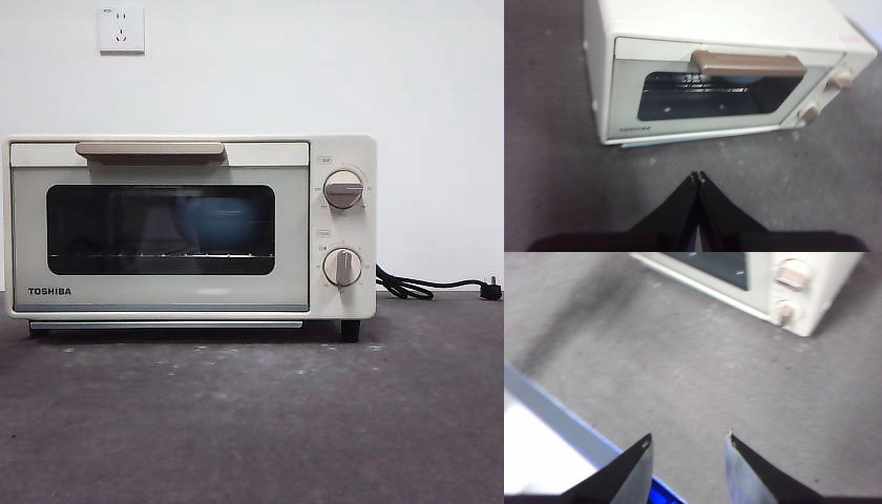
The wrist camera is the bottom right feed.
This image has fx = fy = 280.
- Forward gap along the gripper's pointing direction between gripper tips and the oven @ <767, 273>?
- The gripper's remaining advance to be level with the oven @ <767, 273> is 0.270 metres.
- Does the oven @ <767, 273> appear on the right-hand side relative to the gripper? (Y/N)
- Y
